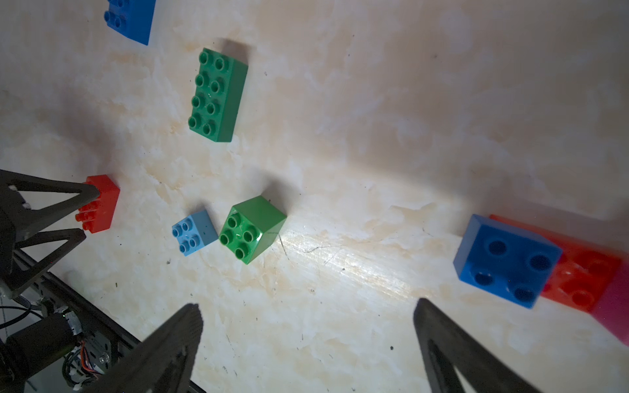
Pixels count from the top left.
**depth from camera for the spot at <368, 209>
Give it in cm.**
The depth is 16.9cm.

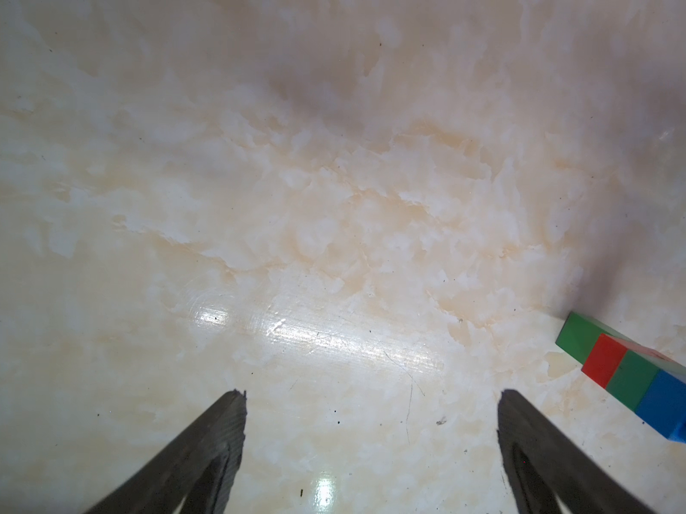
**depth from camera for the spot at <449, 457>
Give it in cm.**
The depth is 25.7cm.

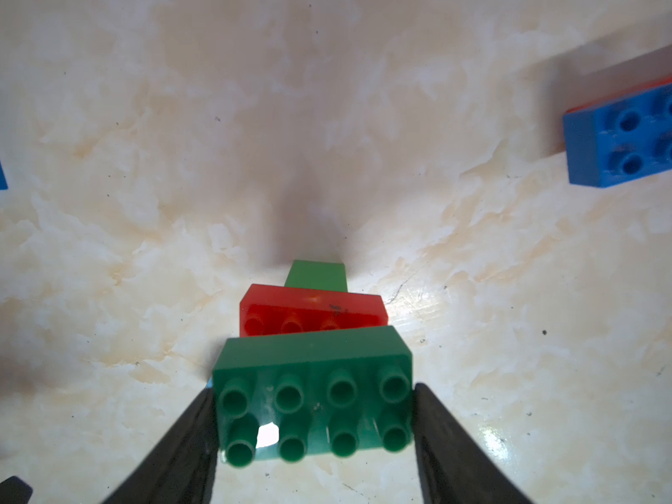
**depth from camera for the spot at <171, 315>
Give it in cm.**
The depth is 18.4cm.

